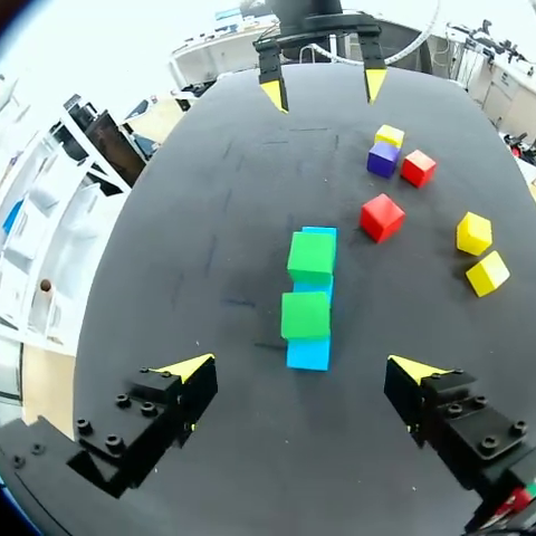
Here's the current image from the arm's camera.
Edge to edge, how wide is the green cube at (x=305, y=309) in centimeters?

3.0

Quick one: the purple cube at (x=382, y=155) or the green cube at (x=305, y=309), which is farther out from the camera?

purple cube

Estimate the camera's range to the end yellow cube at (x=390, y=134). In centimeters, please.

24.6

